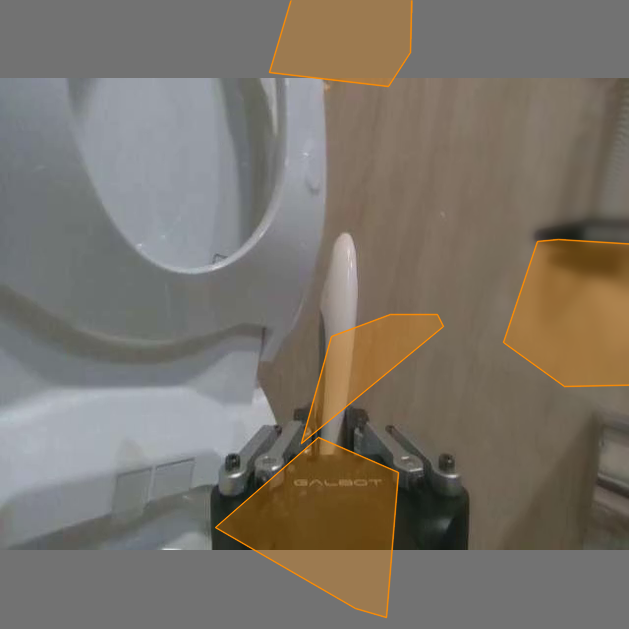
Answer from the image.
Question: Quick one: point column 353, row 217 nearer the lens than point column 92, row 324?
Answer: no

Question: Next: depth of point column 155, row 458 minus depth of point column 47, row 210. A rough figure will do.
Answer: 106 mm

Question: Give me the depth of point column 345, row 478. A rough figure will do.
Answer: 123 mm

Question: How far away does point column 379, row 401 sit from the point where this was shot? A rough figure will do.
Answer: 671 mm

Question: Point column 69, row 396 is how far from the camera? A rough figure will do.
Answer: 287 mm

